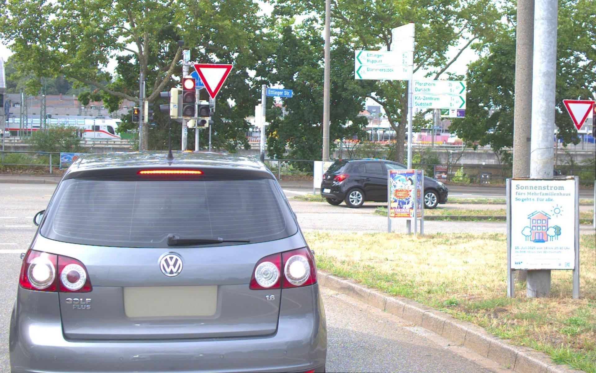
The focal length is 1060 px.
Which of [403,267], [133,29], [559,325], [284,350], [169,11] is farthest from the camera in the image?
[133,29]

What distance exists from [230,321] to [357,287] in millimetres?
6360

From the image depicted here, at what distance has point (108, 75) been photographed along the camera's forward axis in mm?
46966

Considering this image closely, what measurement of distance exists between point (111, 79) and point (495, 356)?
38.1 metres

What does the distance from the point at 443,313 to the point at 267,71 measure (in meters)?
37.3

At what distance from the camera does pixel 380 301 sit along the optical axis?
10.9 metres

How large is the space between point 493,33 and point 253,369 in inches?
1666

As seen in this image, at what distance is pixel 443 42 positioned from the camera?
2022 inches

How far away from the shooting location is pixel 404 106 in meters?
48.5

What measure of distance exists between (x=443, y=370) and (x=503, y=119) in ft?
144

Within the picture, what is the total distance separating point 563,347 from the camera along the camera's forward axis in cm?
796

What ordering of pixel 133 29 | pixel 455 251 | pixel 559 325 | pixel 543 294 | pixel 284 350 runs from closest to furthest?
pixel 284 350, pixel 559 325, pixel 543 294, pixel 455 251, pixel 133 29

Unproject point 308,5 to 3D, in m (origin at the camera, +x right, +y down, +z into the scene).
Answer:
(0.51, -7.51, 45.37)

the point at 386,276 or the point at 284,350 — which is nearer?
the point at 284,350

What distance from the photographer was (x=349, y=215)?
2844 centimetres

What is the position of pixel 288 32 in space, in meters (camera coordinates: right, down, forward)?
(-0.34, -6.99, 49.86)

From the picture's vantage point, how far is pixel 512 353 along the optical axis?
779 cm

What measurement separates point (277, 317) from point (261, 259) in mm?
306

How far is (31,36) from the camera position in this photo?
43337 millimetres

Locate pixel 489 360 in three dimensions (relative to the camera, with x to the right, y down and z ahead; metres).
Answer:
(1.49, 1.35, 8.17)

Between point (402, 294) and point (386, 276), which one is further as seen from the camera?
point (386, 276)

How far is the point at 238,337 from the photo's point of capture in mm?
5414

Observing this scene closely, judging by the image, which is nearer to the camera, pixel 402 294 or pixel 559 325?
pixel 559 325
